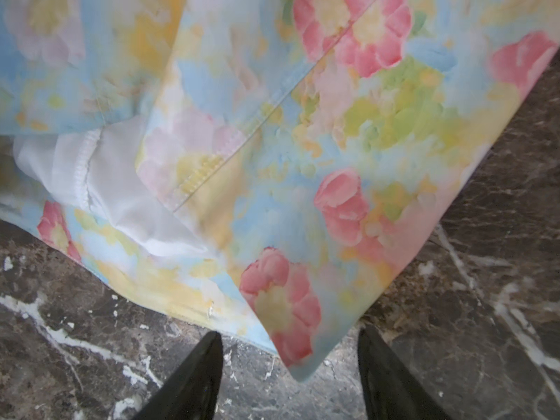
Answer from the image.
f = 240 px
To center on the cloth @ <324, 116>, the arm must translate right.
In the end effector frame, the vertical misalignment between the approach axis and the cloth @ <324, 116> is 73 mm up.
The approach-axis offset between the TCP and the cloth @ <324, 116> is 69 mm.
